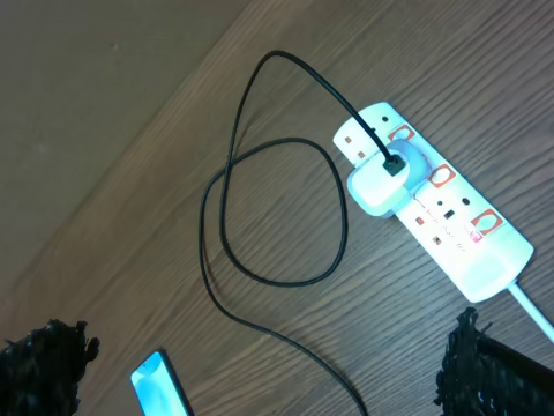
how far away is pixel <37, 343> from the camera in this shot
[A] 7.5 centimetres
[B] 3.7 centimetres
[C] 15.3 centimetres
[A]
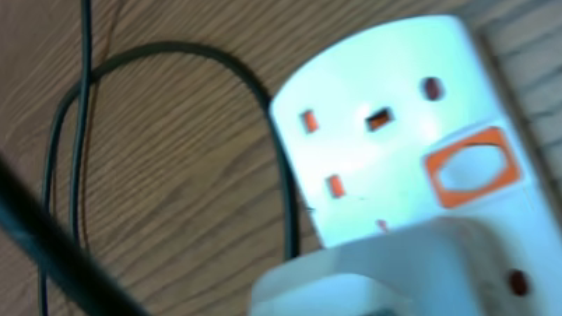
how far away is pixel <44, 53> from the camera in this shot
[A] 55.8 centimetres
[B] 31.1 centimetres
[B]
